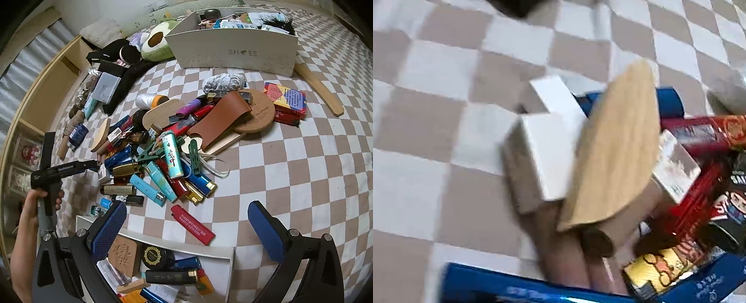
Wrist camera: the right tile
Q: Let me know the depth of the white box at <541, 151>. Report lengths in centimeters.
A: 13.6 cm
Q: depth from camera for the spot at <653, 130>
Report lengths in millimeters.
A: 146 mm
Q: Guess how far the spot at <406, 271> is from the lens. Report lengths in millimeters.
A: 119 mm
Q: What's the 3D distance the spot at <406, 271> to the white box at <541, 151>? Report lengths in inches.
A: 2.9 in
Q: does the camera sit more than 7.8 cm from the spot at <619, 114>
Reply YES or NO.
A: YES
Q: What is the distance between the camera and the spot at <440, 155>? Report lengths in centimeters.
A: 14.8 cm
